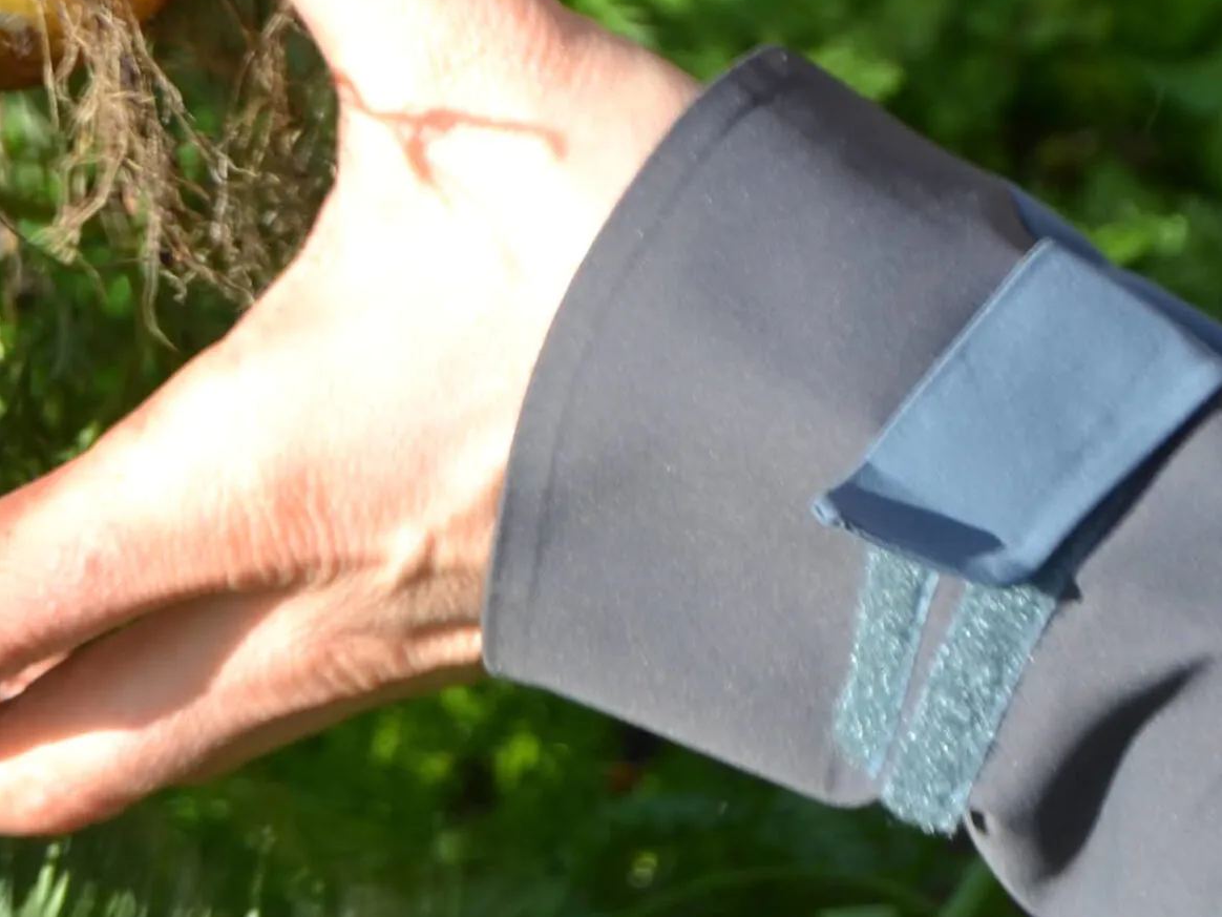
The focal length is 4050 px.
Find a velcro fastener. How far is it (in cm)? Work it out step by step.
Location: (1029, 422)
Edges: (879, 546), (1168, 315)
Apparent size = √((1168 − 879)² + (546 − 315)²) = 370 px
Real size ≈ 4.6 cm
Distance from the camera = focal length × real size ÷ apparent size = 4050 × 4.6 ÷ 370 = 50.4 cm
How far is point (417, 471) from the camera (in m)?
0.544
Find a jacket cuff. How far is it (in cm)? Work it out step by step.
Location: (734, 417)
Edges: (631, 718), (846, 89)
Apparent size = √((846 − 631)² + (718 − 89)²) = 665 px
Real size ≈ 8.4 cm
Distance from the camera = focal length × real size ÷ apparent size = 4050 × 8.4 ÷ 665 = 51.2 cm
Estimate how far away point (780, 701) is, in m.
0.517
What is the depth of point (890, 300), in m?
0.509
